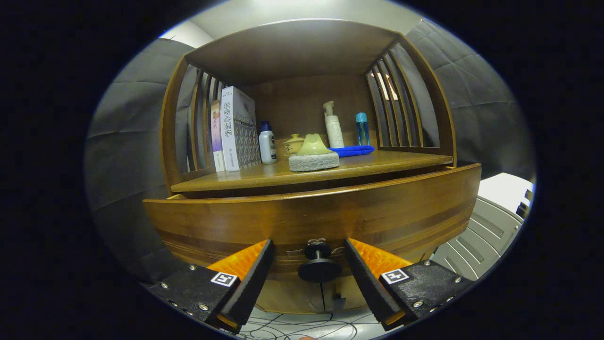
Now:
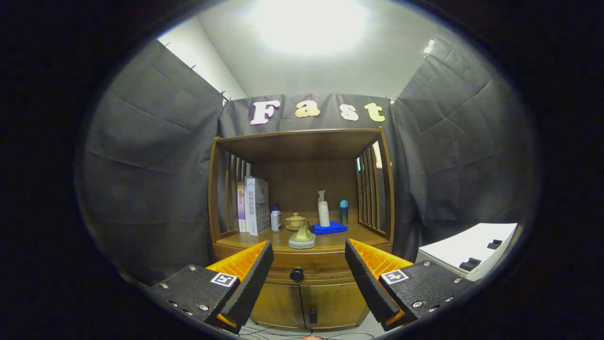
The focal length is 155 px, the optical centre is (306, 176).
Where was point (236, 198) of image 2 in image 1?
[208, 122]
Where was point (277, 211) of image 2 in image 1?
[267, 132]
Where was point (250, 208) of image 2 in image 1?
[226, 126]
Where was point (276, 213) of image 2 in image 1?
[267, 134]
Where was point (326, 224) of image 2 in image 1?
[340, 146]
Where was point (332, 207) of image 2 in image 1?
[344, 126]
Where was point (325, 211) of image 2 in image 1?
[337, 129]
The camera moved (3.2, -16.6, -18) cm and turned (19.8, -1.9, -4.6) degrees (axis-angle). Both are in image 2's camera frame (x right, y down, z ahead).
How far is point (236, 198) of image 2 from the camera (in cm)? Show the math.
In image 1: (208, 122)
Lens distortion: too large to triangulate
Depth by eye ~ 57.0 cm
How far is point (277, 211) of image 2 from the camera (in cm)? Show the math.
In image 1: (267, 132)
Lens distortion: too large to triangulate
Depth by eye ~ 59.9 cm
